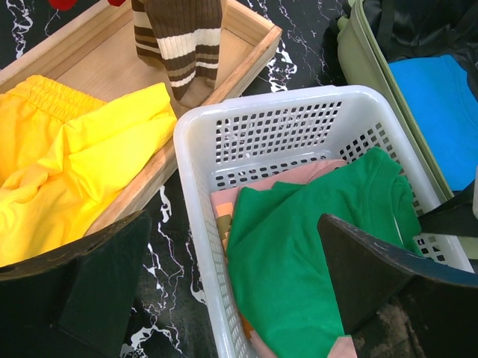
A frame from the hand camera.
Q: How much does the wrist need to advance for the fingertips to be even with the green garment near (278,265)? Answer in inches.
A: 1.5
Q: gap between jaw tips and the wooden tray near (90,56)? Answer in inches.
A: 16.5
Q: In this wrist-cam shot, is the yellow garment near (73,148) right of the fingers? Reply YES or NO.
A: NO
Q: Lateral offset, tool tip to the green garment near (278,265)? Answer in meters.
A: right: 0.039
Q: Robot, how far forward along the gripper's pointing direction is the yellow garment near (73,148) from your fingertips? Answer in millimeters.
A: 143
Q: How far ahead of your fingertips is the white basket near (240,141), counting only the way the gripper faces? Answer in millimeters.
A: 199
